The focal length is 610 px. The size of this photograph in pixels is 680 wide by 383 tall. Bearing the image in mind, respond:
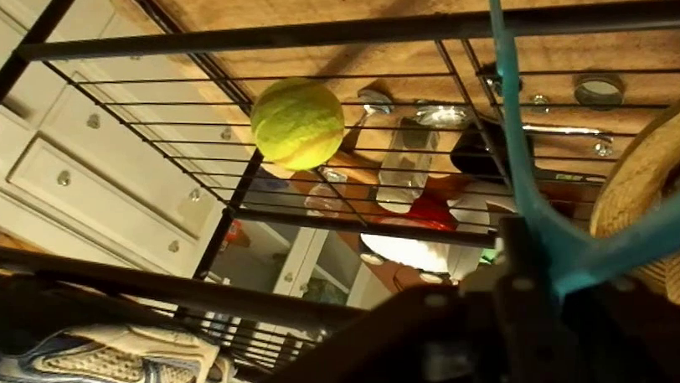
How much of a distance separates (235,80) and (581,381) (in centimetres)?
70.5

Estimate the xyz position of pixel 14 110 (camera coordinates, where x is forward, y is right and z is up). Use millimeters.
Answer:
(1752, -847, 214)

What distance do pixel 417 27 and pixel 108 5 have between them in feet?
6.052

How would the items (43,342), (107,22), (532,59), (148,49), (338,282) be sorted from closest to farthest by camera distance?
(43,342), (148,49), (532,59), (107,22), (338,282)

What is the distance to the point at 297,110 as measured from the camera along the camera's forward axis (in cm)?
40.7

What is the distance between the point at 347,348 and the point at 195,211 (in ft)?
7.213

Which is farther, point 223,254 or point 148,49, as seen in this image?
point 223,254

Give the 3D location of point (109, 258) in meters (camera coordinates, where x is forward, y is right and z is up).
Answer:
(2.010, -0.702, -0.207)

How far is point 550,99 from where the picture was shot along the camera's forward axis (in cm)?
57.0

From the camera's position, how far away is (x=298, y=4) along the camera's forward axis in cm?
59.1

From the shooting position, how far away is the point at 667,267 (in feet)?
1.122

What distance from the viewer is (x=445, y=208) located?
804mm

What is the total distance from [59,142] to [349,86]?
1391 mm

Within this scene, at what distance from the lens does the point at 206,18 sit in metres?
0.665

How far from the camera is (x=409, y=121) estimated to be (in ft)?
2.255

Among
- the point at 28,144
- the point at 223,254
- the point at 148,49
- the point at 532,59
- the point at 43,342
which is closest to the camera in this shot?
the point at 43,342

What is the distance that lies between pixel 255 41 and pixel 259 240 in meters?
2.401

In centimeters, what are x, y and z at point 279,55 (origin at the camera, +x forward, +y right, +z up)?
(68.3, -6.4, 14.7)

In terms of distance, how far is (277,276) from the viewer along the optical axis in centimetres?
280.3

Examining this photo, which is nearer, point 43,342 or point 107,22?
point 43,342

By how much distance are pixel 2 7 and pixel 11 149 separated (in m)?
0.370

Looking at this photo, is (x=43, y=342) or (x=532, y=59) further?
(x=532, y=59)

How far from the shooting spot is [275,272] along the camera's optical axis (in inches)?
111.61
